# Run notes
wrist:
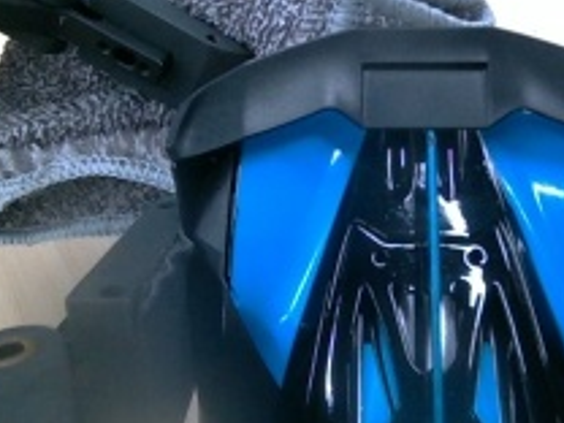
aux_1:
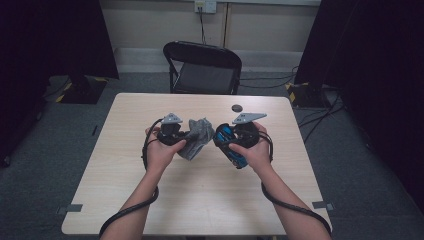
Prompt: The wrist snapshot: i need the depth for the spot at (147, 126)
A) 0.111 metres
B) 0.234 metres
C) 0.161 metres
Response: C) 0.161 metres

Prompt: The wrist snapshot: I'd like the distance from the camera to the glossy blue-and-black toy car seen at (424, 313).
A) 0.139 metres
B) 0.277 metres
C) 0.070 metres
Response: C) 0.070 metres

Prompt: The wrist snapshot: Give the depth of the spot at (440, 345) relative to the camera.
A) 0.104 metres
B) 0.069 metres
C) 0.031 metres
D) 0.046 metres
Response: B) 0.069 metres

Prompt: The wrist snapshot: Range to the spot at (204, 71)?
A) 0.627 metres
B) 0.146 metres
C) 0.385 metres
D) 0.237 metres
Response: B) 0.146 metres

